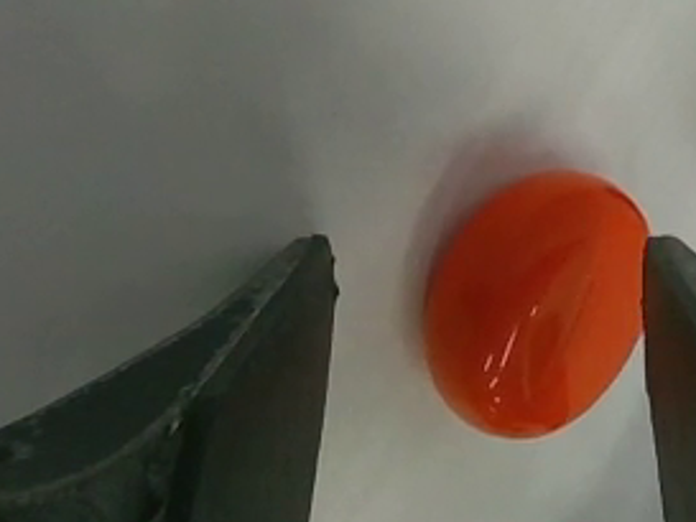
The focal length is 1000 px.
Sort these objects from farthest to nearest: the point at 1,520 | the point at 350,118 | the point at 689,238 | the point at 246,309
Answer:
the point at 689,238 > the point at 350,118 > the point at 246,309 > the point at 1,520

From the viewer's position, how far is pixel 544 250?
6.45 inches

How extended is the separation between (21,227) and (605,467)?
0.510 feet

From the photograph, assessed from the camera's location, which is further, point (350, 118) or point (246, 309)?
point (350, 118)

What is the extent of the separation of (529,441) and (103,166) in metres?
0.116

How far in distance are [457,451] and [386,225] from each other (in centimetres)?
5.5

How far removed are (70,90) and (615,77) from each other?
105mm

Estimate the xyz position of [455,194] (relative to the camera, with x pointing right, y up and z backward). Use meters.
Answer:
(0.018, 0.011, -0.168)

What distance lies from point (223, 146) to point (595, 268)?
0.069 meters

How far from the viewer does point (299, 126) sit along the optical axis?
0.143 meters

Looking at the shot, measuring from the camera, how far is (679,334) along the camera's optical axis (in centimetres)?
11.2

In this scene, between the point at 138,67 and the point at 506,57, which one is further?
the point at 506,57

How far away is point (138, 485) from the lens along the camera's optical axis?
0.244 ft

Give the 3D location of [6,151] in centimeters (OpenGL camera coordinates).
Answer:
(-3.9, 1.3, -12.0)

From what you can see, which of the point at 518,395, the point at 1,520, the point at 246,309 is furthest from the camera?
the point at 518,395

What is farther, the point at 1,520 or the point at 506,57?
the point at 506,57

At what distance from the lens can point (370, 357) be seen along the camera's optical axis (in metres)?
0.170

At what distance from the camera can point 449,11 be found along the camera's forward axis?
152 mm

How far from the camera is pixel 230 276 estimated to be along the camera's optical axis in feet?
0.479

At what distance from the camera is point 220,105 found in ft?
0.440

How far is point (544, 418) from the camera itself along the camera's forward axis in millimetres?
175

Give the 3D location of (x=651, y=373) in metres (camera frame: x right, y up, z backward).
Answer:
(0.041, -0.015, -0.134)

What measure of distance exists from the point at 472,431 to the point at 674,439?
80mm
